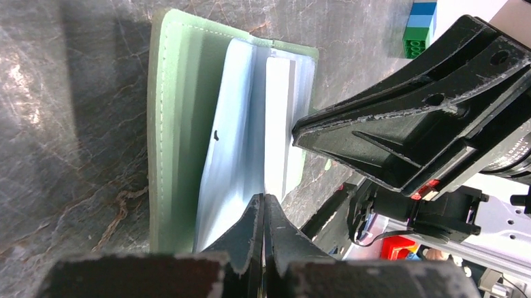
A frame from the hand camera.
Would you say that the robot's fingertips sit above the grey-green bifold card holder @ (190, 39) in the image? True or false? false
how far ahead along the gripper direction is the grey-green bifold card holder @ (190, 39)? around 29 mm
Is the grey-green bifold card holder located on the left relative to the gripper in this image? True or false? true
